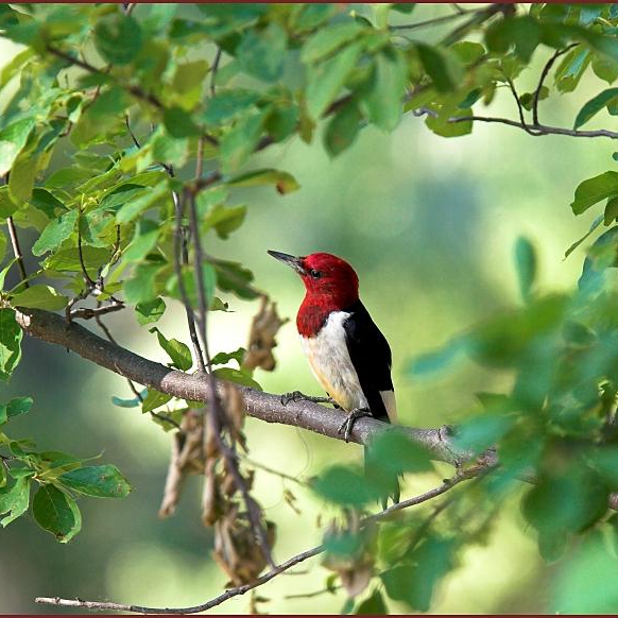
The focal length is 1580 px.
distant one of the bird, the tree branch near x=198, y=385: The bird
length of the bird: 0.25 metres
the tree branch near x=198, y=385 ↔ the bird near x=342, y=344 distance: 0.41 metres
